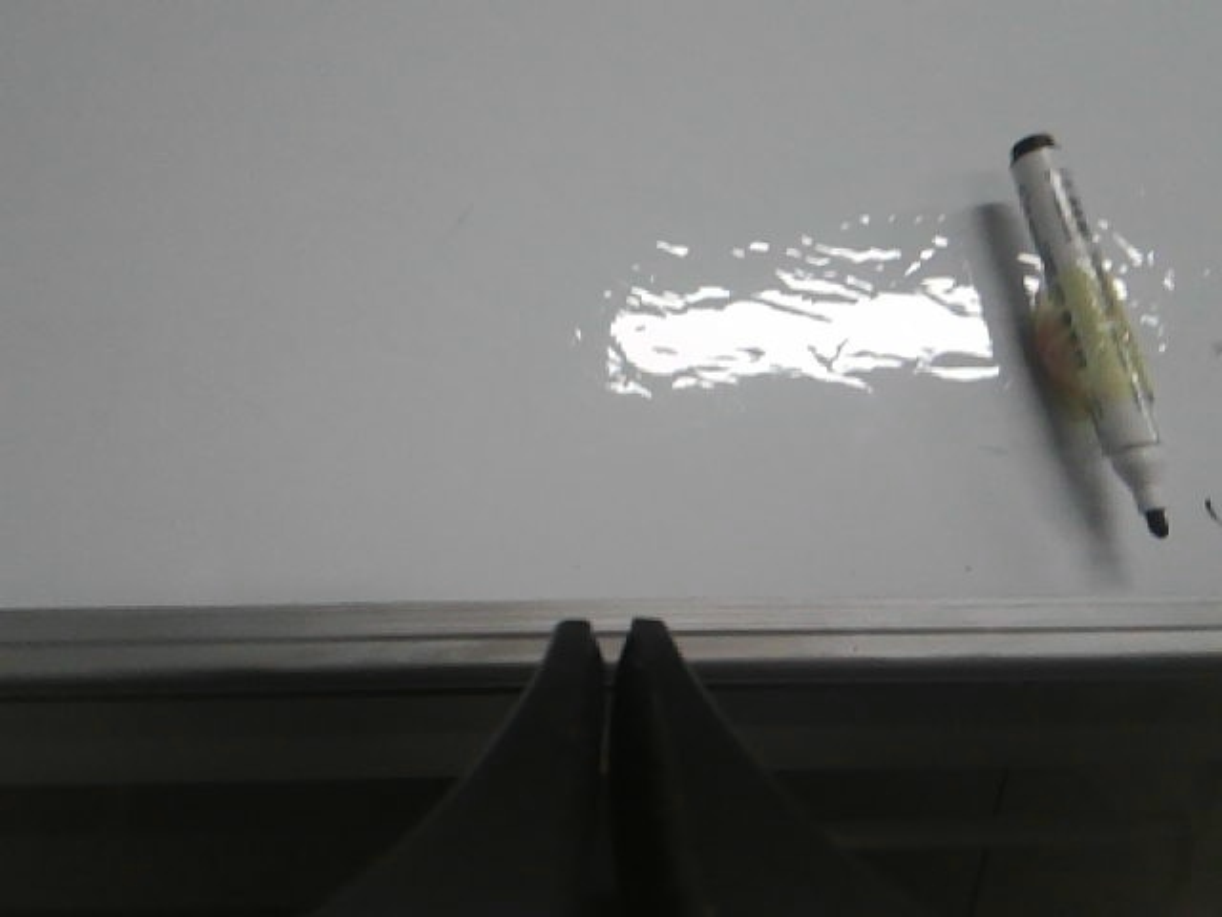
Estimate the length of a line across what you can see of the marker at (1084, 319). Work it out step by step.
Real size ~ 11.9 cm
Endpoints: (1014, 148), (1166, 515)
Size in pixels = sqrt((1166 - 1014)**2 + (515 - 148)**2) = 397 px
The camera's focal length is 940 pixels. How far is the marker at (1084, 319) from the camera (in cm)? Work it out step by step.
Distance from the camera = focal length * real size / size in pixels = 940 * 11.9 / 397 = 28.2 cm
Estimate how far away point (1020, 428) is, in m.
0.285
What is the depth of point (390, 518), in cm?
27.0
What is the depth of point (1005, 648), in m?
0.260
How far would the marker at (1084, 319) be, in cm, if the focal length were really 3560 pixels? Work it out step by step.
Distance from the camera = focal length * real size / size in pixels = 3560 * 11.9 / 397 = 106.7 cm
